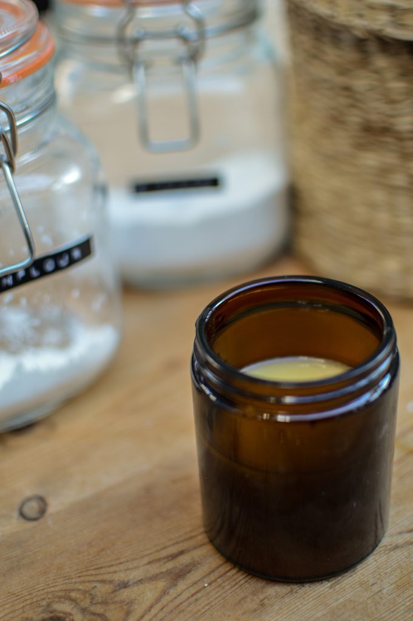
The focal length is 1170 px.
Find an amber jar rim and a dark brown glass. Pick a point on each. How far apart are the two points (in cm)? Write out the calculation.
Amber jar rim: pixel (299, 389), depth ≈ 36.9 cm
Dark brown glass: pixel (296, 430), depth ≈ 37.6 cm
Gap across the image ≈ 1.4 cm
Depth gap = 37.6 - 36.9 = 0.7 cm
Straight-line distance = √(gap across the image² + depth gap²) = √(1.4² + 0.7²) = 1.6 cm
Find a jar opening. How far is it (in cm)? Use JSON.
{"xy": [295, 334], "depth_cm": 43.2}
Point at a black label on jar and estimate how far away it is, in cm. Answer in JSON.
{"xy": [175, 184], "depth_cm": 56.2}
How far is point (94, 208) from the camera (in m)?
0.500
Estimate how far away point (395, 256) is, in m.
0.533
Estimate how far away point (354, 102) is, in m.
0.493
